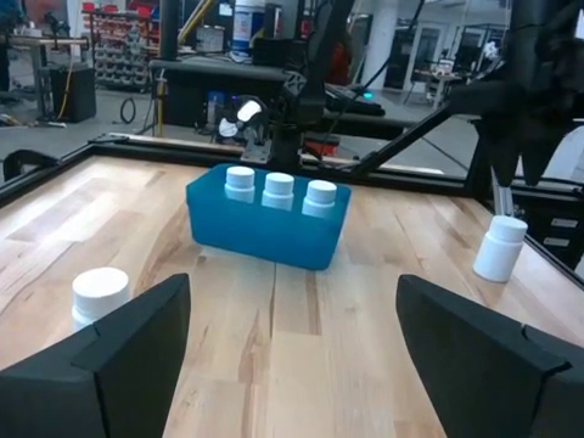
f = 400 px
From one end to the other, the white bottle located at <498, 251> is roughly 3.2 inches.
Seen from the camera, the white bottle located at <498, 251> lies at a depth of 18.7 inches.
